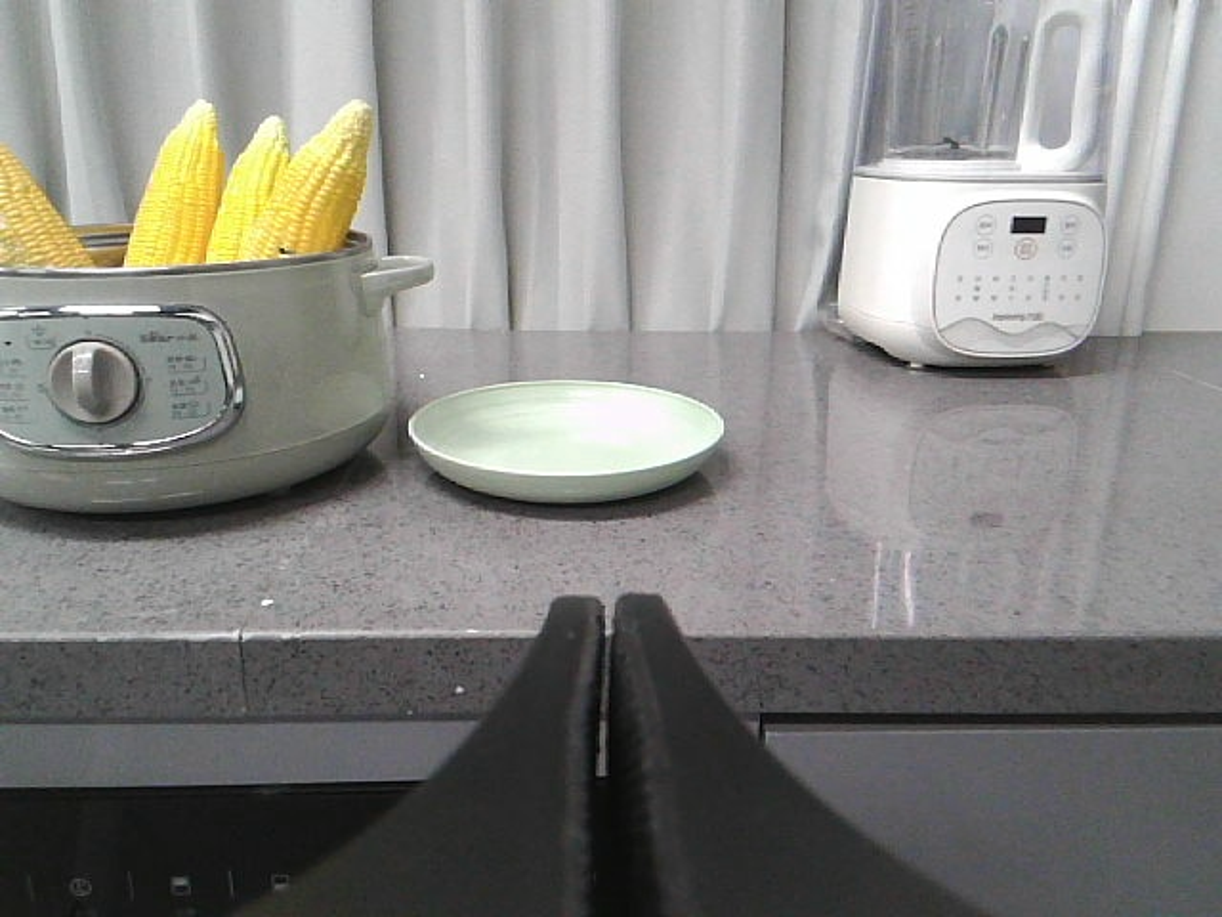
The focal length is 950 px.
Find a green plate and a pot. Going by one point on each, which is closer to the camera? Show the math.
Green plate: pixel (562, 440), depth ≈ 61.6 cm
Pot: pixel (201, 383), depth ≈ 46.2 cm
Depths: 46.2 < 61.6
Closer to the camera: pot
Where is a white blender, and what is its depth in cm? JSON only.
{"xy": [974, 234], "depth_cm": 77.4}
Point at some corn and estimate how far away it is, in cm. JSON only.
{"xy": [176, 214], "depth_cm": 60.5}
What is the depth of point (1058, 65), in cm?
79.5
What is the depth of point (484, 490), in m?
0.523
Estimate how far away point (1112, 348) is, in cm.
94.0
